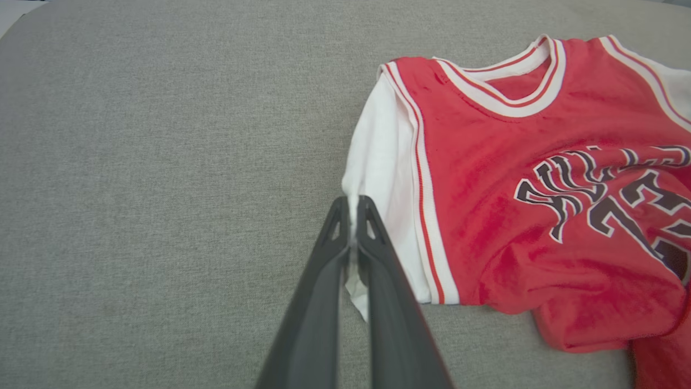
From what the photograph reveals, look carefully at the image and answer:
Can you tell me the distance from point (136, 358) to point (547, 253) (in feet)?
0.911

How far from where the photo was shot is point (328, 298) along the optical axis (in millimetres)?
67

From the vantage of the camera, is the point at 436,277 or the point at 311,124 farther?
the point at 311,124

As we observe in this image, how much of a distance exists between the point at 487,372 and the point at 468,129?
0.175m

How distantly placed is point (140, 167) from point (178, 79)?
85 mm

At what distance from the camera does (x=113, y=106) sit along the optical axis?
0.212 meters

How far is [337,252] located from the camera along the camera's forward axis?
79 millimetres

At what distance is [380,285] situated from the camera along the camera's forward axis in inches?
2.79

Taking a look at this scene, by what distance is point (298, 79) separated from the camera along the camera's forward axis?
231 mm

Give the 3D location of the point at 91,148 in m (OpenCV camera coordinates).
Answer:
(-0.196, -0.035, 0.198)

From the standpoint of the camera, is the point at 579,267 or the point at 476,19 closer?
the point at 579,267

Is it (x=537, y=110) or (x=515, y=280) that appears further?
(x=537, y=110)

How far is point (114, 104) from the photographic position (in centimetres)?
21.3

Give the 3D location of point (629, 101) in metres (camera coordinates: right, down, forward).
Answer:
(0.276, -0.089, 0.249)

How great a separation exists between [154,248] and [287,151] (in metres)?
0.112

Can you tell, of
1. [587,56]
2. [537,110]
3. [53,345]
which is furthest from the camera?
[587,56]

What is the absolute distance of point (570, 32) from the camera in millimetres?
300

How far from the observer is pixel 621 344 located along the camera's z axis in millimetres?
182

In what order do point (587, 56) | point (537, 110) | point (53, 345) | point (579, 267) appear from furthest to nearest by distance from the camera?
1. point (587, 56)
2. point (537, 110)
3. point (579, 267)
4. point (53, 345)

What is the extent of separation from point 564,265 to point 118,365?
0.978ft

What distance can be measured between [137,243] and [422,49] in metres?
0.288

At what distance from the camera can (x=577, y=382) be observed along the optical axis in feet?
0.587

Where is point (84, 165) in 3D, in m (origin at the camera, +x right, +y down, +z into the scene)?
(-0.196, -0.022, 0.193)
